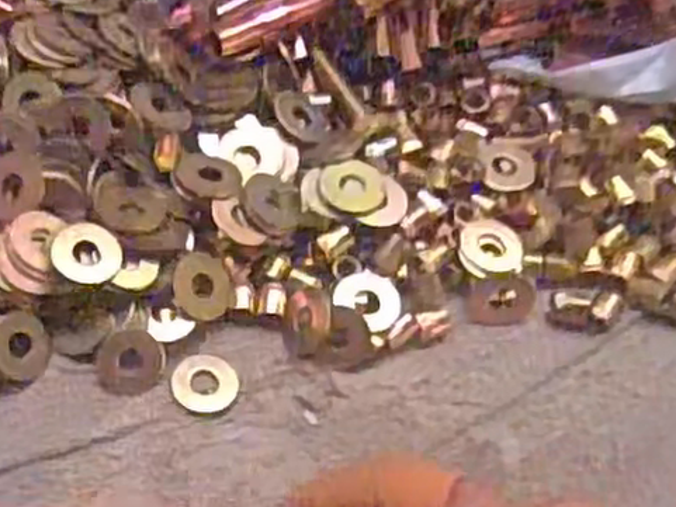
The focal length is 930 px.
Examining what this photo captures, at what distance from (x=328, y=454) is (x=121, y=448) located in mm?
62

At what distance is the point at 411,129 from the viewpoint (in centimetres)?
33.1

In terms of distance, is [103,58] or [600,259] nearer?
[103,58]

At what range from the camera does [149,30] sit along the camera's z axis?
0.310 m

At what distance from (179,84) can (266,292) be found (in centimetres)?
7.5

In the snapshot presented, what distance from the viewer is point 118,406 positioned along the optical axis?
27.1cm

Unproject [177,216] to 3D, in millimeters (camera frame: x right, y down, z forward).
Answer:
(-50, -12, 289)

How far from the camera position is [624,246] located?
33.1 centimetres

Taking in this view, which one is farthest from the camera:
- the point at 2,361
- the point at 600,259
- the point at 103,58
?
the point at 600,259

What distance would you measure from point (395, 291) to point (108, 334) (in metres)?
0.092

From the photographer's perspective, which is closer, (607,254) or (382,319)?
(382,319)

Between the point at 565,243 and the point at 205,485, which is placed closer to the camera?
the point at 205,485

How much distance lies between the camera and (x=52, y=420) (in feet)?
0.863

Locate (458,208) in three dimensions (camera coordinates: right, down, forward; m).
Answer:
(0.039, -0.014, 0.326)

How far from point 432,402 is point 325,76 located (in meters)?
0.122

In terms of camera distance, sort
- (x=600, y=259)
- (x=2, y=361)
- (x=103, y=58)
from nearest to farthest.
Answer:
(x=2, y=361)
(x=103, y=58)
(x=600, y=259)

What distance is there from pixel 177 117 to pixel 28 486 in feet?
0.419

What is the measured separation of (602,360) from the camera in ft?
1.031

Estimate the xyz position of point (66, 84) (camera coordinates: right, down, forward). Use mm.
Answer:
(-87, -55, 292)

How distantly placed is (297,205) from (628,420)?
121mm

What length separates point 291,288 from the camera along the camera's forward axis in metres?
0.301

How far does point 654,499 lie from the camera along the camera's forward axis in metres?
0.292

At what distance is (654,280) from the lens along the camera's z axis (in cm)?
32.5
